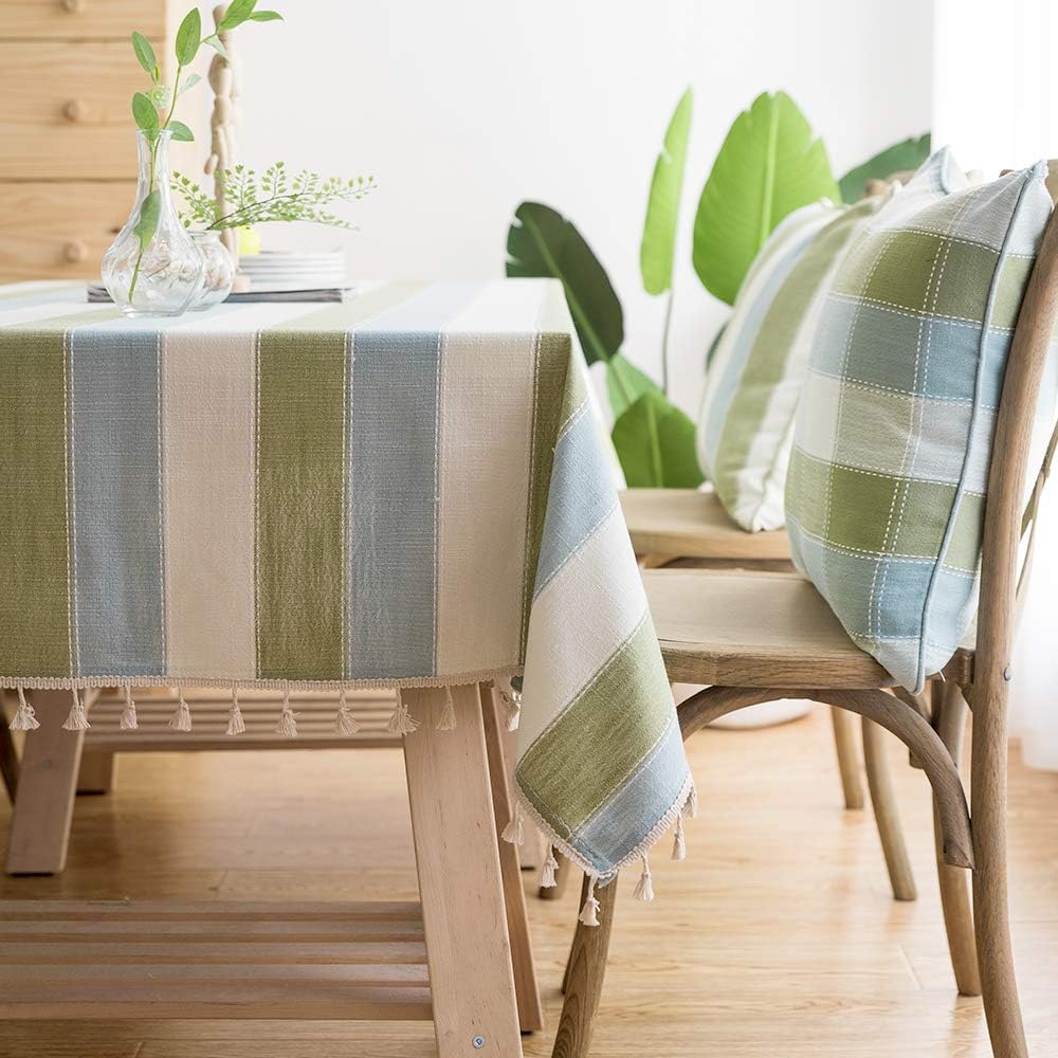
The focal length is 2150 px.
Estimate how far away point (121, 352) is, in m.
1.69
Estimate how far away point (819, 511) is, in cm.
194.3
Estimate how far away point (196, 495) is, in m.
1.71
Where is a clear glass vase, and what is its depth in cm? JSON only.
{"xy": [153, 243], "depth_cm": 191.4}
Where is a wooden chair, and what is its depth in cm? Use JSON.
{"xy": [732, 549], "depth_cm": 249.3}
